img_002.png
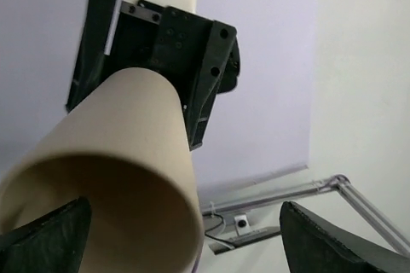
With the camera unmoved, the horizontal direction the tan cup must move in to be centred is right.
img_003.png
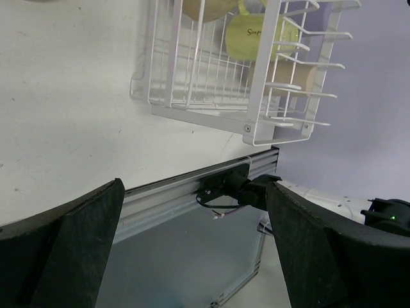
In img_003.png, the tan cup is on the right.
